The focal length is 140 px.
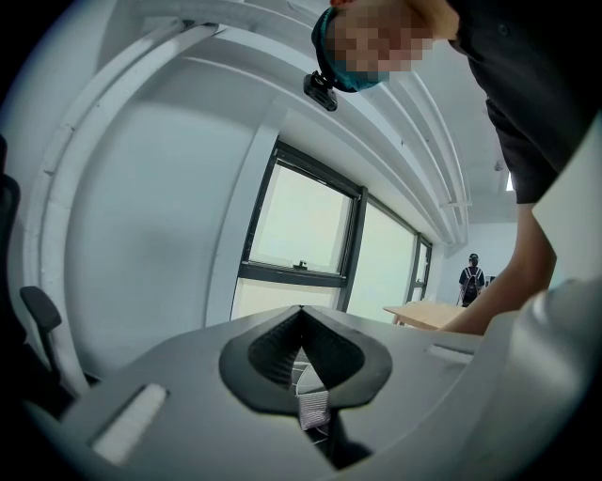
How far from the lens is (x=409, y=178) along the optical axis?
3.996 feet

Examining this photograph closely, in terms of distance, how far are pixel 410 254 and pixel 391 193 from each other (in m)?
1.39

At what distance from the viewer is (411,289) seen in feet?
6.36

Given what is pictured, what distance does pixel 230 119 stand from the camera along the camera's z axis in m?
0.48

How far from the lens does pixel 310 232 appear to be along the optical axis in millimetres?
1091

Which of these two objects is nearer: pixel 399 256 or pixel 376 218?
pixel 376 218

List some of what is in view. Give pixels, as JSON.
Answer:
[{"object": "windows", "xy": [299, 226]}, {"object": "backpack", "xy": [472, 279]}]

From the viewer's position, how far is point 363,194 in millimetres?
1238

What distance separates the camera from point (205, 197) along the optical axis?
1.527ft

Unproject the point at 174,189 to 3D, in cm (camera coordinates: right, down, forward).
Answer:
(-46.6, -18.5, 40.7)

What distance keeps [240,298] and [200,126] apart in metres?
0.96

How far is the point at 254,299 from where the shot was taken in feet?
2.93

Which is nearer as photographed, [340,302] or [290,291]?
[290,291]

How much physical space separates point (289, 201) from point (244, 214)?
52.3 centimetres

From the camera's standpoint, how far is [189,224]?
44.2 cm

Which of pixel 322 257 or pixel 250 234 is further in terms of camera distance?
pixel 322 257

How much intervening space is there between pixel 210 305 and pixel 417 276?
3101mm

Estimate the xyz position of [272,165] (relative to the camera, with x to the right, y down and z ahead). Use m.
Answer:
(-0.183, -0.480, 0.858)
